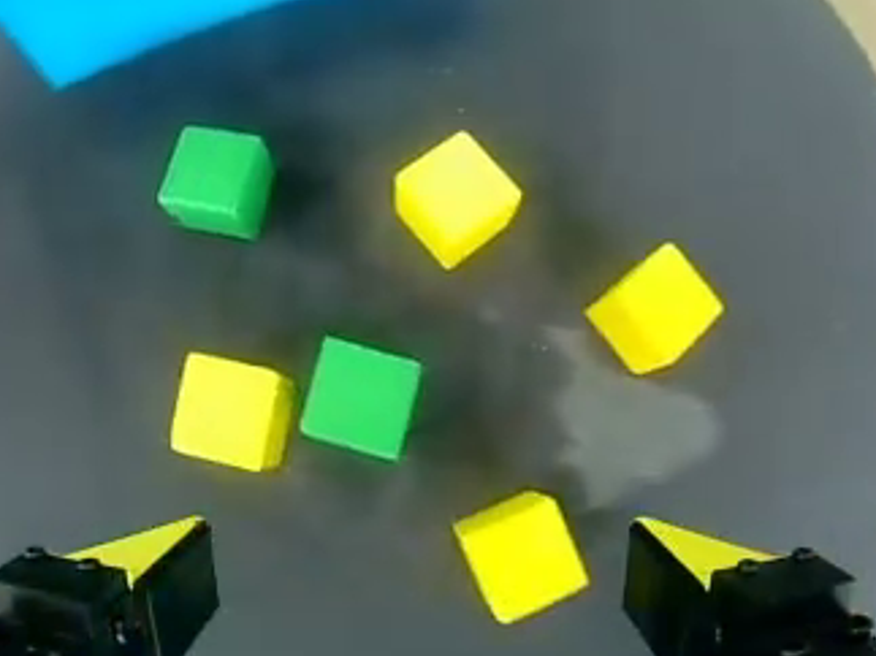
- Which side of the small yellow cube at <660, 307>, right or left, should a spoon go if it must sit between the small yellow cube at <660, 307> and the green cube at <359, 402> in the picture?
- Left.
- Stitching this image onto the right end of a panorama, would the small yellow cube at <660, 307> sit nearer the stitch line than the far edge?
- No.
